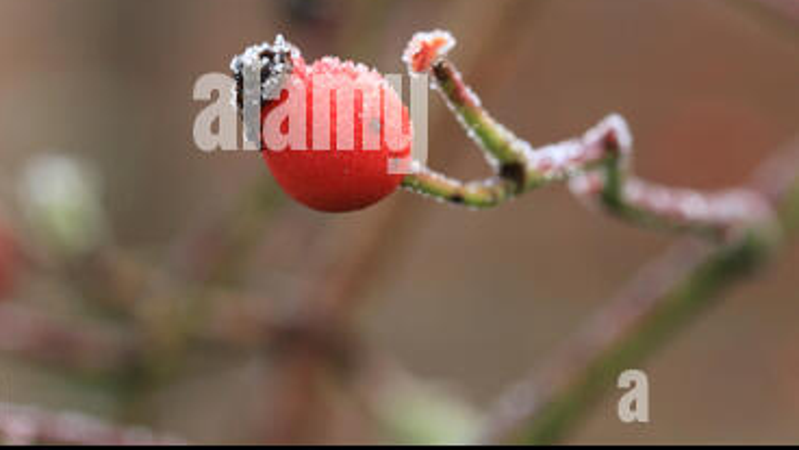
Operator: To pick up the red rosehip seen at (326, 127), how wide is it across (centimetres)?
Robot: 1.1 centimetres, roughly.
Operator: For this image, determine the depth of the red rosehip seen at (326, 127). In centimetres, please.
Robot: The depth is 14.5 centimetres.
